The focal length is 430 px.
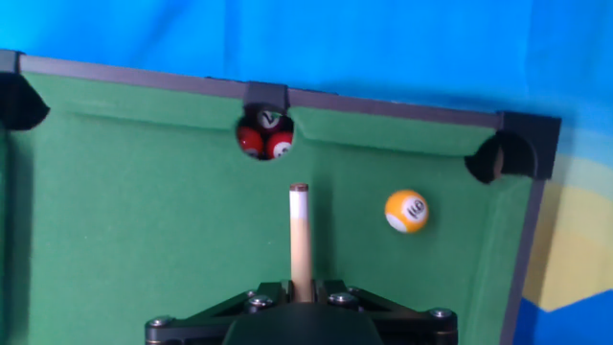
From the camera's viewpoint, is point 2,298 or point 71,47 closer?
point 2,298

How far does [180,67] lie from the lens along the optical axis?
313 mm

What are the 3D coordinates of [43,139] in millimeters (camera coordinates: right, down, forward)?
(-162, -18, 265)

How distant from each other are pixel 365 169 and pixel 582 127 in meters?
0.189

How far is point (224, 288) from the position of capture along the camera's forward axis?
0.284 m

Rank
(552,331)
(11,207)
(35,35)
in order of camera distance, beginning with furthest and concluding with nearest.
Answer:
(552,331), (35,35), (11,207)

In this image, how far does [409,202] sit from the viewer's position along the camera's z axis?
25.8 cm

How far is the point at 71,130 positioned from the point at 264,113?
118 millimetres

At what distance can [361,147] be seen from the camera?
0.897 ft

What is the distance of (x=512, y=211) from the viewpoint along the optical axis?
269mm

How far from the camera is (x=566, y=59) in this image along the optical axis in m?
0.328

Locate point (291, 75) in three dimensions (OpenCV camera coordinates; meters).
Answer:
(-0.013, -0.069, 0.318)

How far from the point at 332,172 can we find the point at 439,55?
0.417 ft

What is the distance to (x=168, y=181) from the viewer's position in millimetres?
272

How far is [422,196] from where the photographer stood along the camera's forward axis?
28.1 cm

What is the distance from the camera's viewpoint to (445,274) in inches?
11.38

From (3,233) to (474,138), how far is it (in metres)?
0.288

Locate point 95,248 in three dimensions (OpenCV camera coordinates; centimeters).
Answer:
(-13.6, 5.1, 27.6)

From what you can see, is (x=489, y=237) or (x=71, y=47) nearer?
(x=489, y=237)

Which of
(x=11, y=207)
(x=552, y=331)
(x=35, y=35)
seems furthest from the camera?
(x=552, y=331)

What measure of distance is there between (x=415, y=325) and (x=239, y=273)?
0.178 meters

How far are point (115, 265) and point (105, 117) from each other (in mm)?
94

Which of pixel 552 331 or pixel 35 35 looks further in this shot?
pixel 552 331
